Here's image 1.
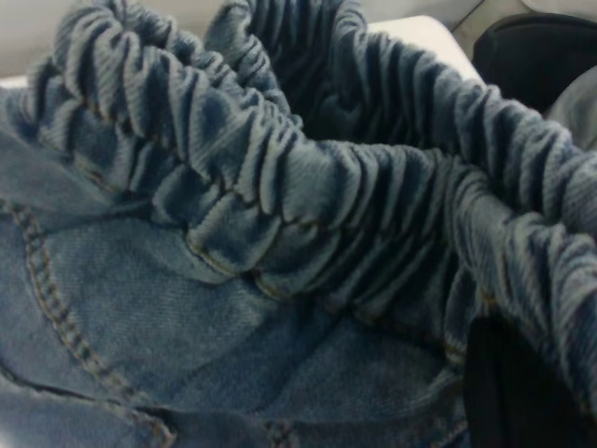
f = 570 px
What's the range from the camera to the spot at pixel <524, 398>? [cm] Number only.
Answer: 9.4
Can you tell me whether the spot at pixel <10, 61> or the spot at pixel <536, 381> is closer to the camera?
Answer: spot at pixel <536, 381>
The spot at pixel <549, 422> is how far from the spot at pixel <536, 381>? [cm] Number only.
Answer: 1.3
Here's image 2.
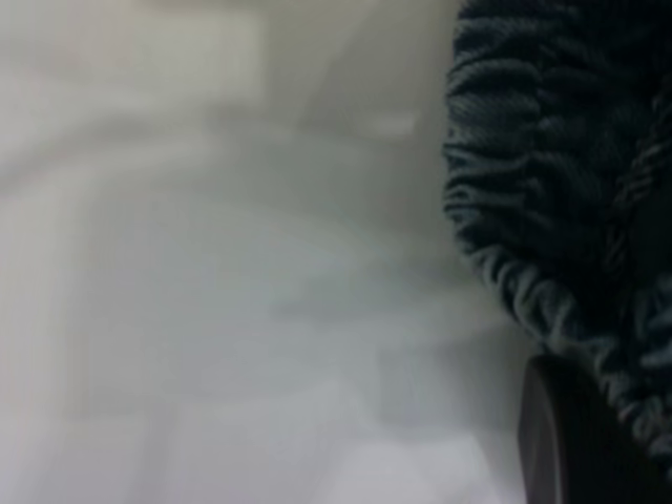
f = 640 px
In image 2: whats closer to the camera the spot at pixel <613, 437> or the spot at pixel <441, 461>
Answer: spot at pixel <613, 437>
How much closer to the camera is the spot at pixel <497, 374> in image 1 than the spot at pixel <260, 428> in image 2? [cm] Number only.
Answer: 3.8
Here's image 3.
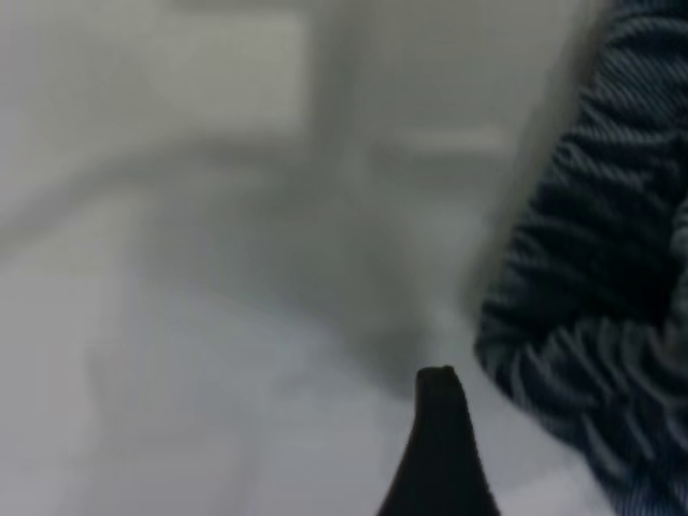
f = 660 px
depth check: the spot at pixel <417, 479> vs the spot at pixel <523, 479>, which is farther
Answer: spot at pixel <523, 479>
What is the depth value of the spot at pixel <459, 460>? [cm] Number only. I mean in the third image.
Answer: 9.4
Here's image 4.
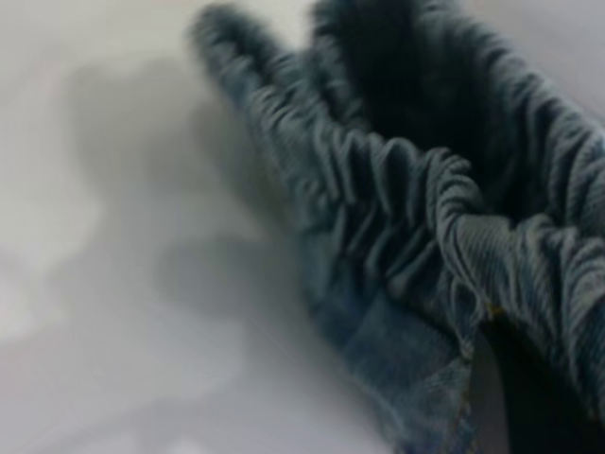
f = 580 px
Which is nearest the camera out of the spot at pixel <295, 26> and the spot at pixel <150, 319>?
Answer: spot at pixel <150, 319>
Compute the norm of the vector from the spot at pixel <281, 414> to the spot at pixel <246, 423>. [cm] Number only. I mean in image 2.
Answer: 0.8
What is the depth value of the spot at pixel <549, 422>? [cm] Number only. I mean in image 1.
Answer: 8.7
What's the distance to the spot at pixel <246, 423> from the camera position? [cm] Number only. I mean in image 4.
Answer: 18.6
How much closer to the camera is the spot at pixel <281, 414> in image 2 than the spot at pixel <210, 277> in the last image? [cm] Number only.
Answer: 4.8
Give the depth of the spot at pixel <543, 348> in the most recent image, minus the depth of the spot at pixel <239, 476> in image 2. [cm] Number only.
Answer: -3.1
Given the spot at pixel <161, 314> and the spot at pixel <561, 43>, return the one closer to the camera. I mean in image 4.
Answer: spot at pixel <161, 314>
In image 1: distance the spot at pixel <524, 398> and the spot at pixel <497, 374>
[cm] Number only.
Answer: 0.8
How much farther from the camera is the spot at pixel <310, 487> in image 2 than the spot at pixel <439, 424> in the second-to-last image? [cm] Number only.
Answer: 4.3
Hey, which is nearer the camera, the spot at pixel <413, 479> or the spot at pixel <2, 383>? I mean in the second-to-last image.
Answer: spot at pixel <413, 479>
